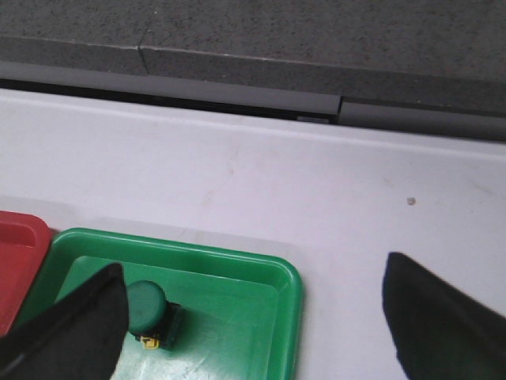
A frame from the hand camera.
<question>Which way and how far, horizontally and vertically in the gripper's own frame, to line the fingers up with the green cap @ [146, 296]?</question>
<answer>left: 8.3cm; down: 11.5cm</answer>
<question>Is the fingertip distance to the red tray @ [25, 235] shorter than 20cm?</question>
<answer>no</answer>
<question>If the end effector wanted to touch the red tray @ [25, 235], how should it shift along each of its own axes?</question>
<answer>left: 23.1cm; down: 11.9cm; forward: 25.2cm</answer>
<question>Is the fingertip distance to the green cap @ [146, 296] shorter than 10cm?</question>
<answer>no</answer>
